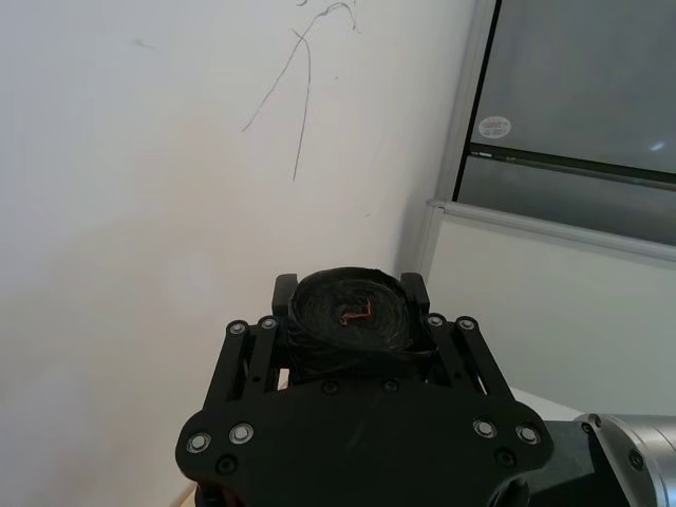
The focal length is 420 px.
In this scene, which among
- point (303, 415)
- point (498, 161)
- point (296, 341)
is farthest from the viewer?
point (498, 161)

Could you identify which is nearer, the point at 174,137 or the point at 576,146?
the point at 174,137

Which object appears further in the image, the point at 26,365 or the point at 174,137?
the point at 174,137

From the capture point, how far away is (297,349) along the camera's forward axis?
14.9cm

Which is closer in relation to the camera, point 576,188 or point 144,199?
point 144,199

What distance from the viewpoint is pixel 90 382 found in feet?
0.748

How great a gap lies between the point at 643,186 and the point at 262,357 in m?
1.273

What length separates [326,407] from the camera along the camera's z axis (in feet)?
0.389

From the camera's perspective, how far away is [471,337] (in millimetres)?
152

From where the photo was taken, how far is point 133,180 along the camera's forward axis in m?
0.220

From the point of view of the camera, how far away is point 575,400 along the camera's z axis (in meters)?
1.048

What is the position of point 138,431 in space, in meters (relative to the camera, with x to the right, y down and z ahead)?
(-0.134, 0.119, 0.278)

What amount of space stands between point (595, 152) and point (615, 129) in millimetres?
69

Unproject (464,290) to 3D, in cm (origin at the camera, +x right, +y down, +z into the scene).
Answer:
(33.7, 9.5, 110.1)

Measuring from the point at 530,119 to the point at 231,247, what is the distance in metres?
1.077

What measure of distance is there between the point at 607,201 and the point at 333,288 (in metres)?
1.219

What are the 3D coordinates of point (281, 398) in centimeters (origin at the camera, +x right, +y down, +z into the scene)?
(-1.6, 4.2, 12.1)

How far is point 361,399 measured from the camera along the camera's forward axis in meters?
0.121

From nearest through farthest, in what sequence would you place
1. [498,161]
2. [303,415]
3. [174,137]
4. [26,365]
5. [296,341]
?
[303,415] < [296,341] < [26,365] < [174,137] < [498,161]

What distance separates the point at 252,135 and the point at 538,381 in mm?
1050

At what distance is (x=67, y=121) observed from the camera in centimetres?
18.0

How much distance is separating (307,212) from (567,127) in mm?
975

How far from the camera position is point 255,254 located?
0.359m
